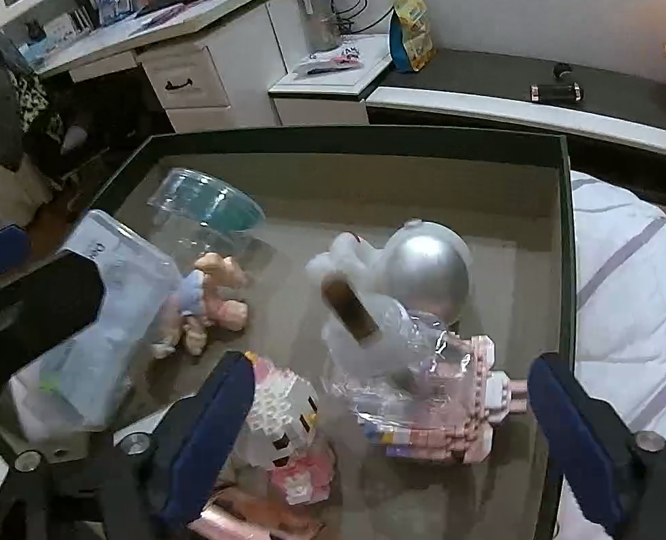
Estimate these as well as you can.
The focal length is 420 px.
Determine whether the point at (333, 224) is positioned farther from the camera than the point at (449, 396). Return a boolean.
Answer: true
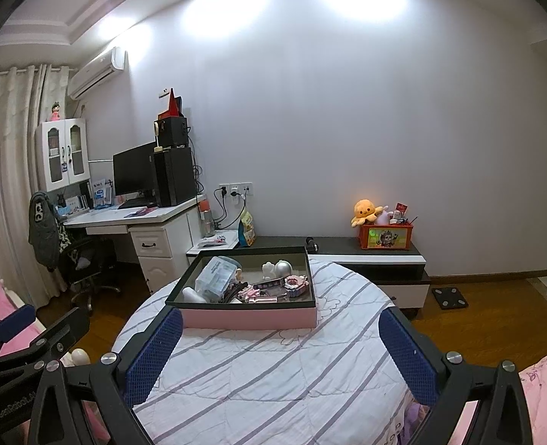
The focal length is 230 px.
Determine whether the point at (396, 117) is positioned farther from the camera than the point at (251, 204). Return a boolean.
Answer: false
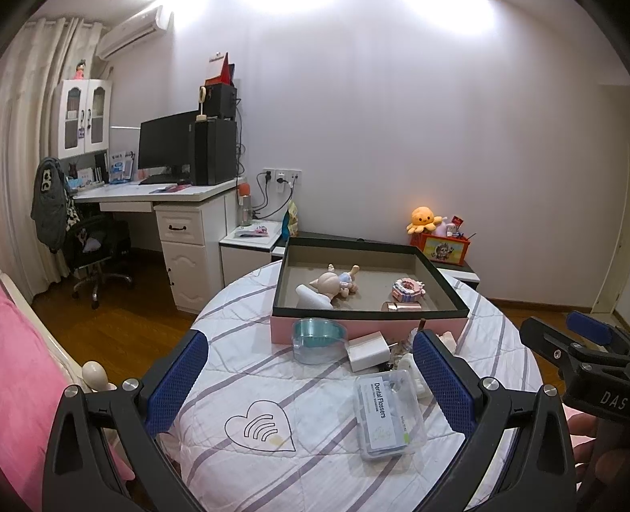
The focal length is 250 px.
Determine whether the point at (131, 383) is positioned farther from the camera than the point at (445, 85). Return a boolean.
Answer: false
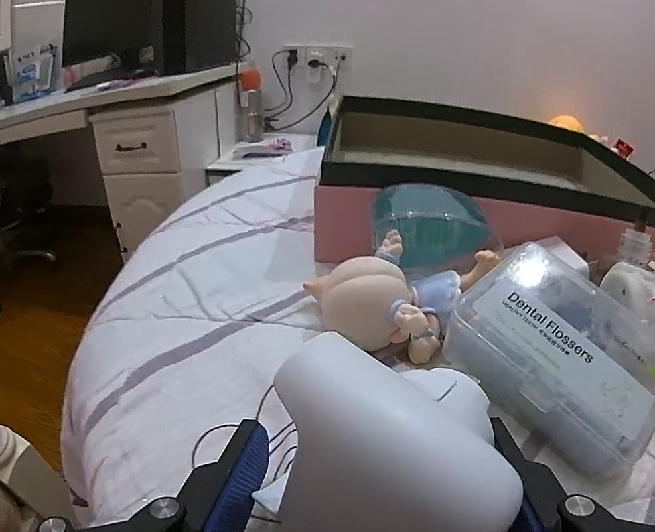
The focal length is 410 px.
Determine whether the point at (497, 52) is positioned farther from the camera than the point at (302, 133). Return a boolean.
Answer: false
